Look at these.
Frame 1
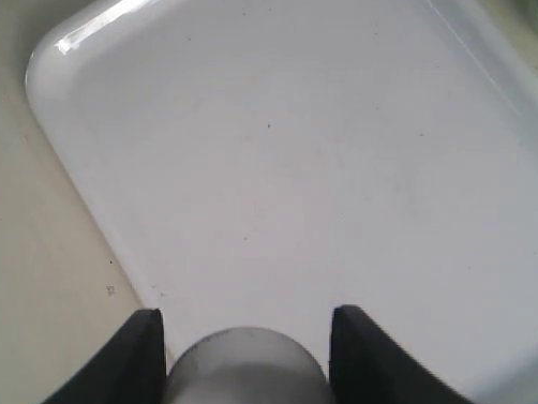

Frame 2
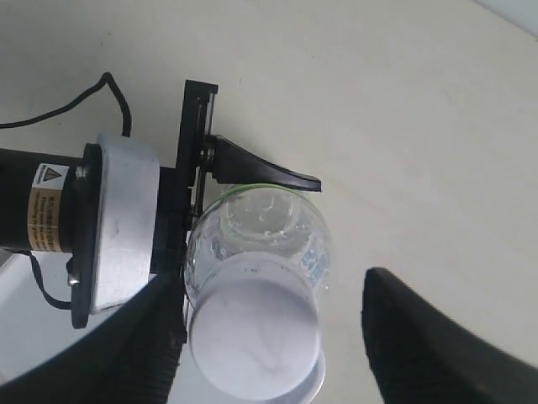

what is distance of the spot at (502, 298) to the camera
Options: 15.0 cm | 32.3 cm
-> 32.3 cm
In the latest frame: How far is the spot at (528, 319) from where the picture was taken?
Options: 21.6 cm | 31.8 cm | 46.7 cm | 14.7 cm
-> 31.8 cm
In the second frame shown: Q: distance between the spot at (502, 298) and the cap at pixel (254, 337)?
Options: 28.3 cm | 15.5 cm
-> 28.3 cm
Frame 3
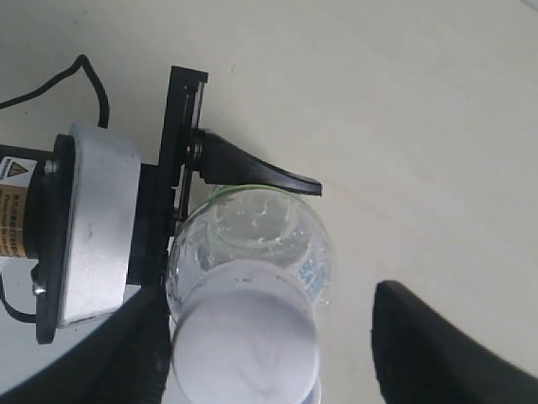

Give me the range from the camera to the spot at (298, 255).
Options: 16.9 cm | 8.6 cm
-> 16.9 cm
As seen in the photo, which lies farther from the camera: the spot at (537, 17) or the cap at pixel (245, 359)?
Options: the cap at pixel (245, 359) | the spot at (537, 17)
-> the spot at (537, 17)
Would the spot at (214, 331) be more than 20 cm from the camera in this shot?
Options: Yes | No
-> No
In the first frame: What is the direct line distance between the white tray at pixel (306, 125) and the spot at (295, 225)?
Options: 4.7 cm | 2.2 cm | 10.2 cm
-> 4.7 cm
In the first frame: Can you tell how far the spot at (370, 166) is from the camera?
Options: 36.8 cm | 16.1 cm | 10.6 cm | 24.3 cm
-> 24.3 cm
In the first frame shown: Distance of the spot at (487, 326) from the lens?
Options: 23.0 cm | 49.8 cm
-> 23.0 cm
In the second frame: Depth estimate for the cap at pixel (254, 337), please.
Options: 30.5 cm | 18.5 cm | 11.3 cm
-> 11.3 cm
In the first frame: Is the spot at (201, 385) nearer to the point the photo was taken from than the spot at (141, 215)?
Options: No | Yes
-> Yes
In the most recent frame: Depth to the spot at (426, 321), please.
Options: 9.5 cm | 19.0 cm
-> 9.5 cm
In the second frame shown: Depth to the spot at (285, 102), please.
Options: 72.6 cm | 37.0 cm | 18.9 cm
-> 37.0 cm
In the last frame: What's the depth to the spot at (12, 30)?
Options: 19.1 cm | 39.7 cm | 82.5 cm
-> 39.7 cm
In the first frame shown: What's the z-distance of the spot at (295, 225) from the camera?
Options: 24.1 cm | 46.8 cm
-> 24.1 cm
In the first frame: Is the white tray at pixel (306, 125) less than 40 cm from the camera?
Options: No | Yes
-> Yes
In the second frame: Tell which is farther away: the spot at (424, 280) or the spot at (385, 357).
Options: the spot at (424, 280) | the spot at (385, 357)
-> the spot at (424, 280)
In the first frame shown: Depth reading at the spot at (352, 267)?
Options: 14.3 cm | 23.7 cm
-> 23.7 cm
